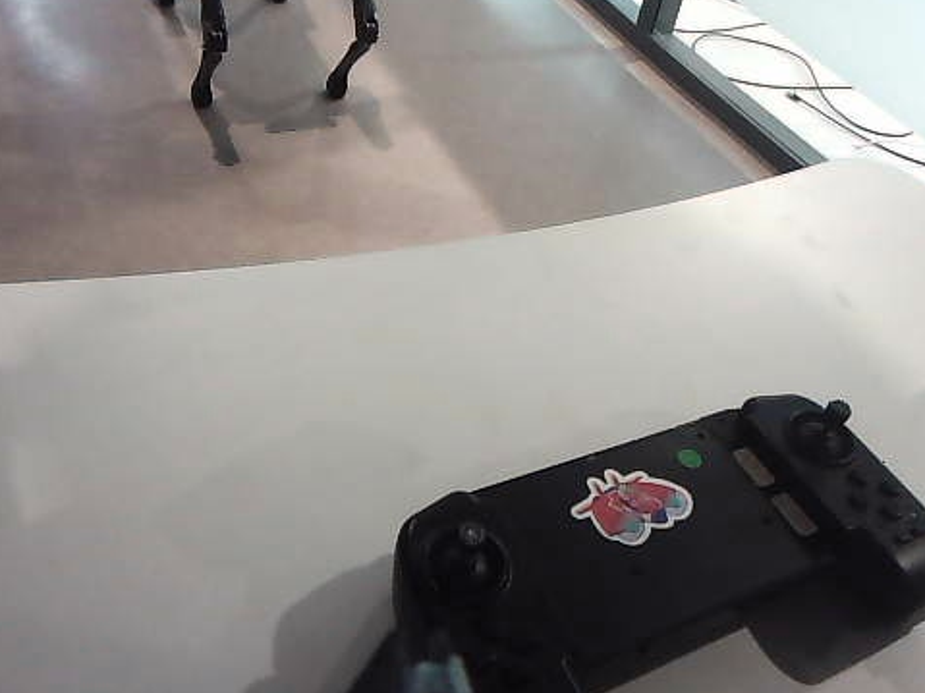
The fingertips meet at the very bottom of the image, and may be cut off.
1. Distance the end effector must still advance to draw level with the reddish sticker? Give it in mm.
206
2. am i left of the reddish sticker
yes
